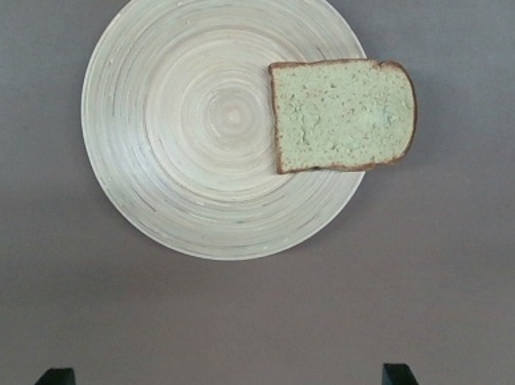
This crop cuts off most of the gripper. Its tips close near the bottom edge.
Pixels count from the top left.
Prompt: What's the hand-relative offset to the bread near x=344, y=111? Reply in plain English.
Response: 9.0 centimeters to the right, 10.0 centimeters up and 36.0 centimeters forward to get there.

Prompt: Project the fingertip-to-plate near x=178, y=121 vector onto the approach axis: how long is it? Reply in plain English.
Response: Around 40.2 centimeters to go.

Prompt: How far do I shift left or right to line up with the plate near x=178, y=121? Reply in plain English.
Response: Something like 8.3 centimeters to the left.

